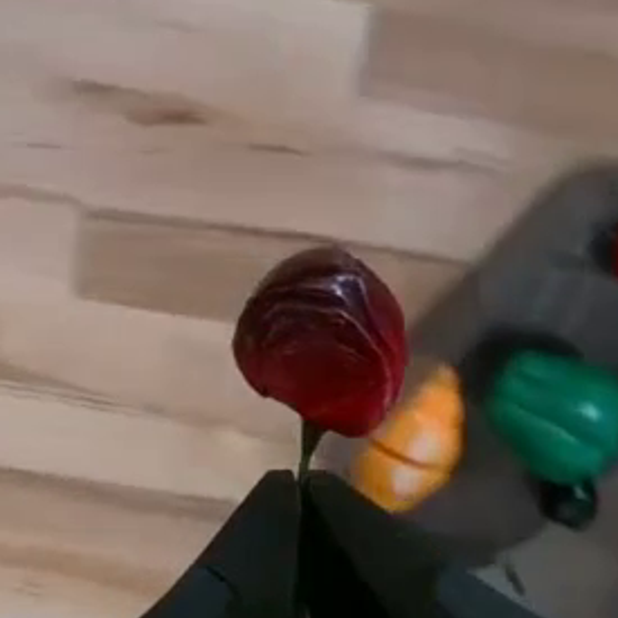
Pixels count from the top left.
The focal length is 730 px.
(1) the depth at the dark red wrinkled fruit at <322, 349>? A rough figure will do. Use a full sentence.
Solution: Looking through the camera, the dark red wrinkled fruit at <322, 349> is about 11 centimeters away.
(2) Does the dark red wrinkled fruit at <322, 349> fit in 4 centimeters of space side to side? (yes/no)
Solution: Yes.
